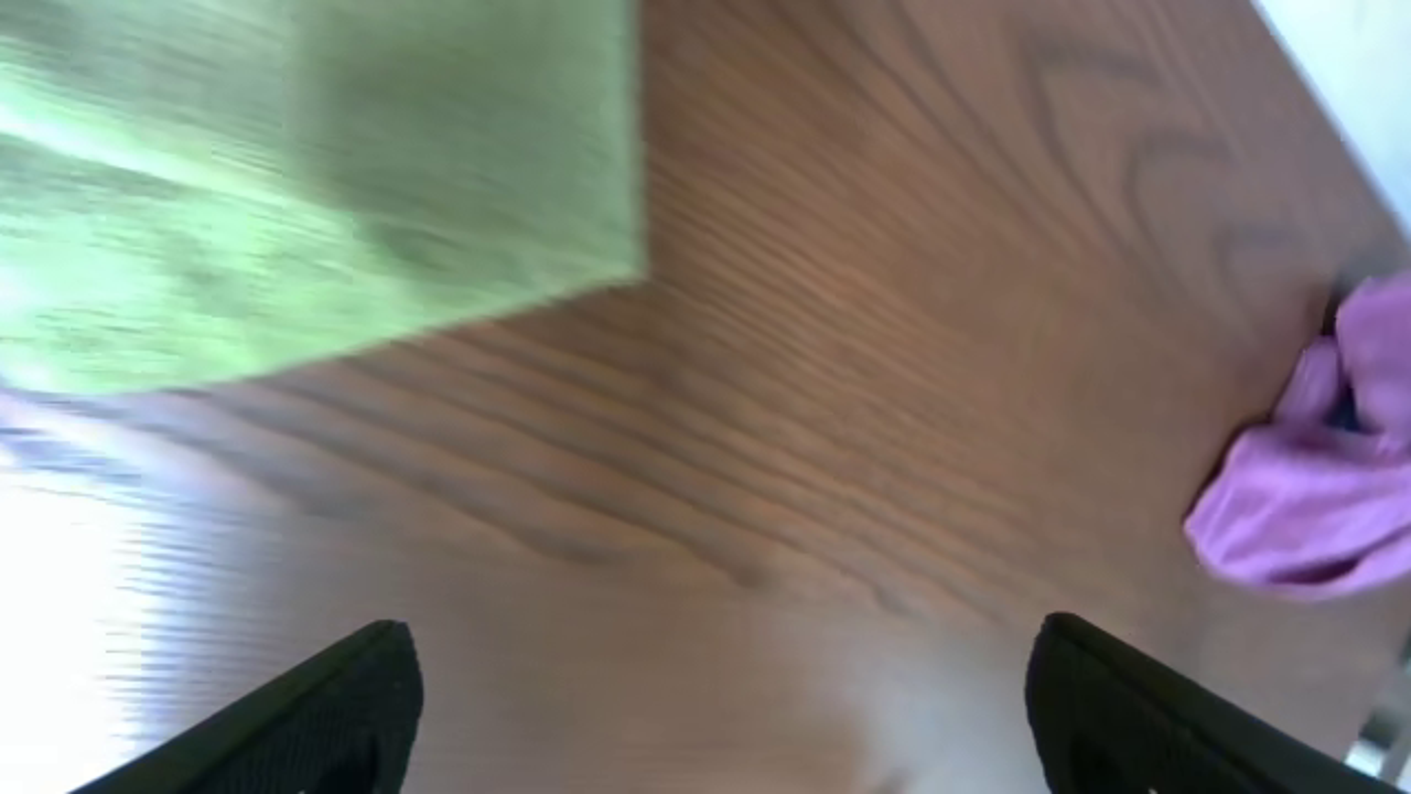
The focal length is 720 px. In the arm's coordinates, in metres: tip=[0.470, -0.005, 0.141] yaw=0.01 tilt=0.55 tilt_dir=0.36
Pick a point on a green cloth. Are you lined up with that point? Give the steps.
Green cloth: pixel (320, 177)
Spot straight below the gripper: (463, 391)
Offset right in the image ≈ -0.032 m
Offset up in the image ≈ 0.062 m
Image right, in the arm's axes = (cos(yaw), sin(yaw)) = (cos(0.01), sin(0.01)) = (1.000, 0.010)
Image up, in the arm's axes = (-sin(yaw), cos(yaw)) = (-0.010, 1.000)
Move = offset right × image right + offset up × image up = -0.032 × (1.000, 0.010) + 0.062 × (-0.010, 1.000) = (-0.033, 0.062) m
New position = tip + move = (0.470, -0.005) + (-0.033, 0.062) = (0.437, 0.057) m
Distance to move = √((-0.033)² + 0.062²) = 0.070 m
Lined up (within 0.02 m)? 0.070 ≥ 0.02, so no
